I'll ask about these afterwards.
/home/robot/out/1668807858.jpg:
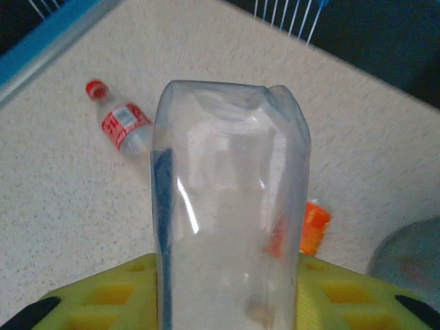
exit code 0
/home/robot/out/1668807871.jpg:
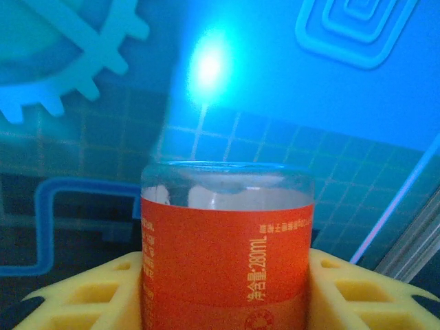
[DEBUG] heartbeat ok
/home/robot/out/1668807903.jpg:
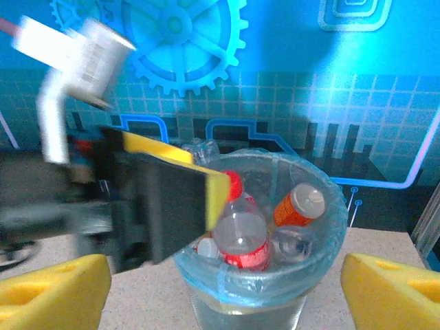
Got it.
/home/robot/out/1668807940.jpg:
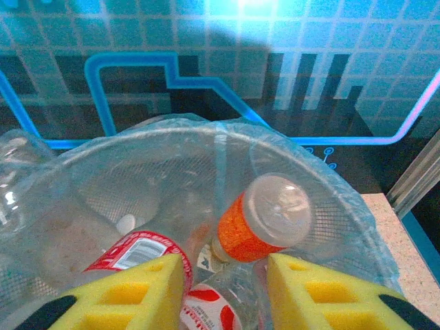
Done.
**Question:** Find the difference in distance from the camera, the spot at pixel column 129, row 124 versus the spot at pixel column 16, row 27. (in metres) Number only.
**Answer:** 0.104

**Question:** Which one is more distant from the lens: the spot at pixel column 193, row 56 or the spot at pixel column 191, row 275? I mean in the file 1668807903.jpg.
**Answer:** spot at pixel column 193, row 56

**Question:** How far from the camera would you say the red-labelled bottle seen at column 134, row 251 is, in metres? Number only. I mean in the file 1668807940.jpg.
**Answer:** 0.162

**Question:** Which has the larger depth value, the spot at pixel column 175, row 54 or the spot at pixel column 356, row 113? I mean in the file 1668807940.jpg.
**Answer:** spot at pixel column 356, row 113

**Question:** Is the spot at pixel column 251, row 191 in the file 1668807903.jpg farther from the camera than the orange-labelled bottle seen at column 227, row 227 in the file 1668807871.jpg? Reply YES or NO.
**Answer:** YES

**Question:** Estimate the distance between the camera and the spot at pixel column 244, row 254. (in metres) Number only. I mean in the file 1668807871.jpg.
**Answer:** 0.066

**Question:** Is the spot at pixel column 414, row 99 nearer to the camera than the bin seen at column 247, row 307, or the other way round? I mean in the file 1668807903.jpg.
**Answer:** bin seen at column 247, row 307

